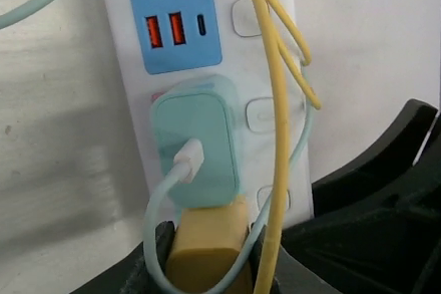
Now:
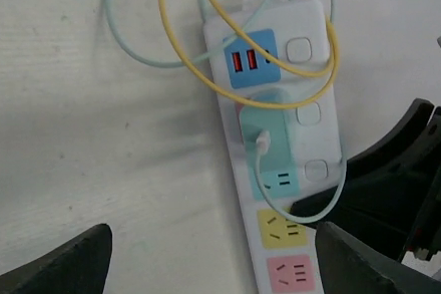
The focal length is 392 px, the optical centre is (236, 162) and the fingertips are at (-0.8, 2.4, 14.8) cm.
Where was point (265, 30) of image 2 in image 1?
out of view
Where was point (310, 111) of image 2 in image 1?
[266, 112]
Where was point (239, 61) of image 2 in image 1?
[157, 31]
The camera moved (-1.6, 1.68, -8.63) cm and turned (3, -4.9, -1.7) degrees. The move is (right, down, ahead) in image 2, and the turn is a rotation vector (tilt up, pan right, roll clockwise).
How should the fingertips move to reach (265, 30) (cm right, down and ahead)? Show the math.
Same point in image 1: out of view, so can't triangulate
Estimated depth ≈ 24.7 cm
Right of the camera = (x - centre x) * depth / focal length = (265 - 236) * 24.7 / 392 = 1.8 cm
Down from the camera = (y - centre y) * depth / focal length = (30 - 162) * 24.7 / 392 = -8.3 cm
From the fingertips = (right, down, depth) - fingertips = (1.8, -8.3, 24.7) - (-0.8, 2.4, 14.8) = (2.6, -10.7, 9.9) cm
If I closed now, would that point be between the fingertips? no
